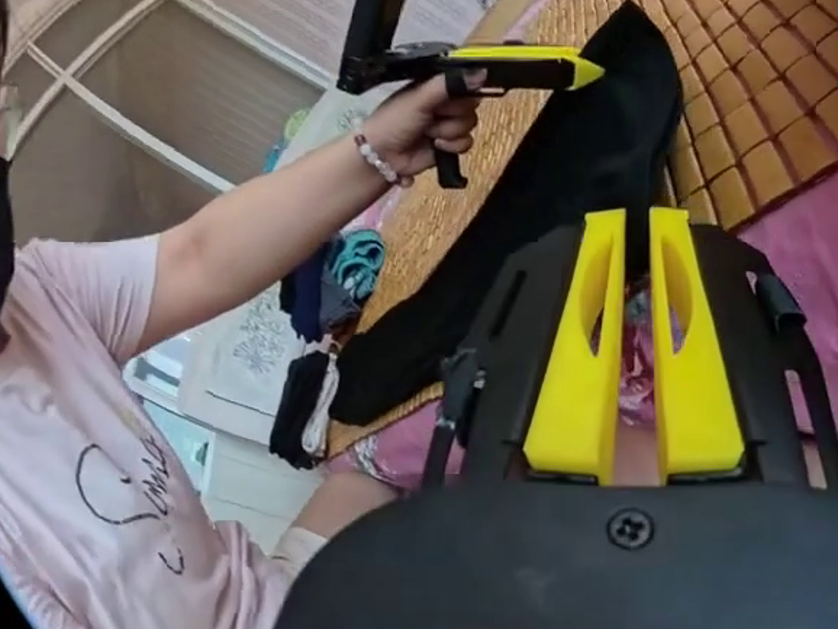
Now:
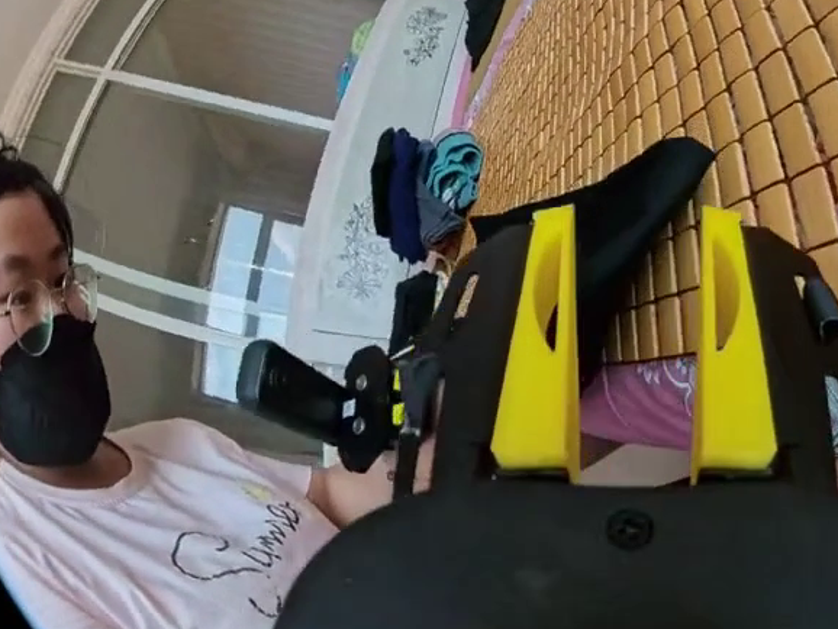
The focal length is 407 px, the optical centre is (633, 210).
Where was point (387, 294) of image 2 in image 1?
[280, 370]
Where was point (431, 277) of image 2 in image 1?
[323, 358]
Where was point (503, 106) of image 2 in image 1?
[408, 211]
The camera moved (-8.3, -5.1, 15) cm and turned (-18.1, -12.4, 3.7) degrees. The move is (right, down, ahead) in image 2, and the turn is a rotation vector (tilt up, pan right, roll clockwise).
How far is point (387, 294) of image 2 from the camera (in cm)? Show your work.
In image 1: (280, 370)
Lens distortion: too large to triangulate
Depth by eye ≈ 132.5 cm
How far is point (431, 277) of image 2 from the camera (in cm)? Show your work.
In image 1: (323, 358)
Lens distortion: too large to triangulate
Depth by eye ≈ 99.3 cm
